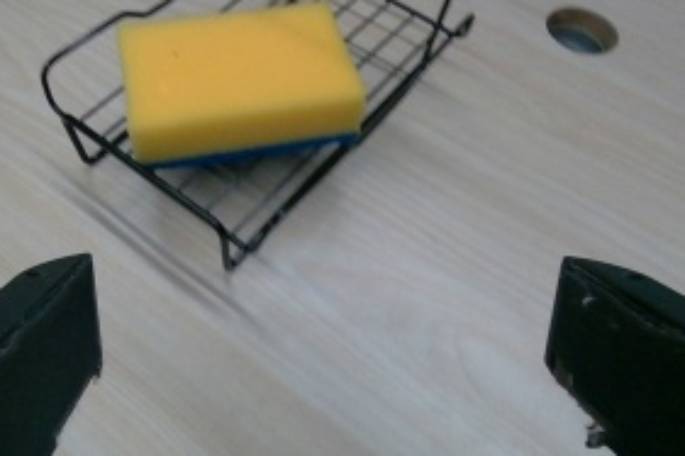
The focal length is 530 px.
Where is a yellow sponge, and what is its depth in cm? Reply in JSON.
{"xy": [242, 79], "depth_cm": 24.3}
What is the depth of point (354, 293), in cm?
26.7
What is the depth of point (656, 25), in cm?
37.3
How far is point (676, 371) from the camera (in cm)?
6.6
